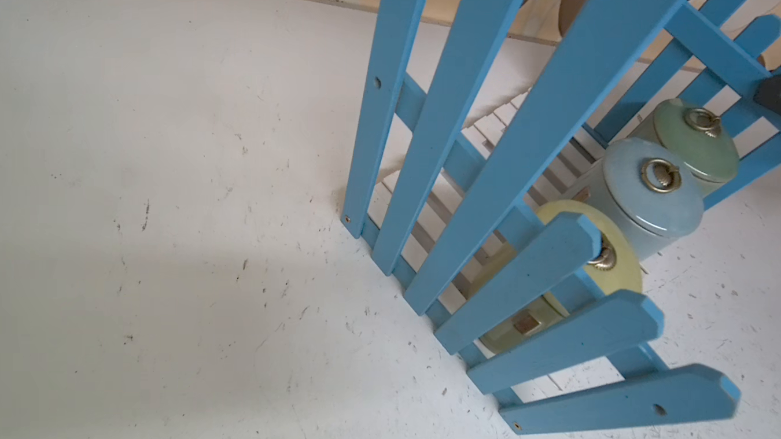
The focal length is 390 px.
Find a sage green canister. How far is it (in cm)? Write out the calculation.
Pixel: (680, 125)
Endpoints: (655, 109), (734, 176)
Span in the image = √((734 - 655)² + (176 - 109)²) = 104 px
Actual span ≈ 7.9 cm
Depth = focal length · actual span / span in the image = 390 · 7.9 / 104 = 29.6 cm
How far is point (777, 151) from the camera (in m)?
0.31
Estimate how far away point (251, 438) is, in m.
0.24
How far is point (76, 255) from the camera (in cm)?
25.6
